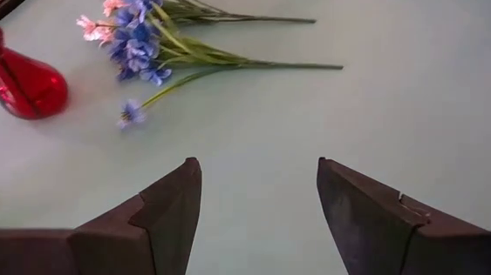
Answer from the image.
Operator: Which side of the image has the red vase in it, left or right?
Robot: left
Operator: Imagine a barrier running down the left edge of the frame. Which would be nearer to it sideways, the red vase or the blue flower at x=132, y=115?
Robot: the red vase
